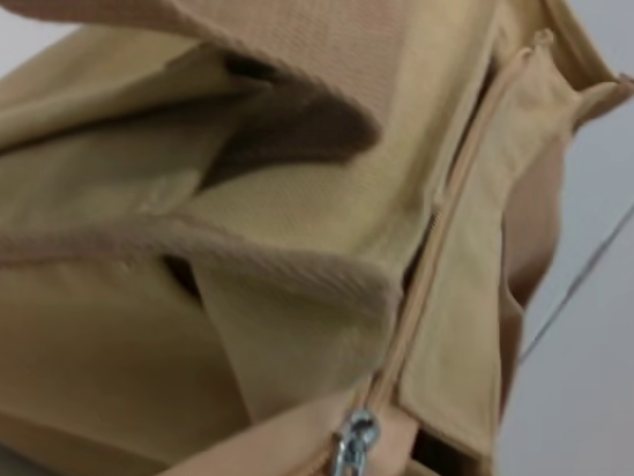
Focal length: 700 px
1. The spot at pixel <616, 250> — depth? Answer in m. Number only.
0.481
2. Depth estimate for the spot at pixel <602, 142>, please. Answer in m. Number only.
0.513
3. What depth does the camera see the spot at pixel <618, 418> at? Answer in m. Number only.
0.444
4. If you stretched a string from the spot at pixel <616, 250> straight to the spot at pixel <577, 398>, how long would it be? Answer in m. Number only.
0.105
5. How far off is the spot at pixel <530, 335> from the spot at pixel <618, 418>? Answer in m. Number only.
0.079
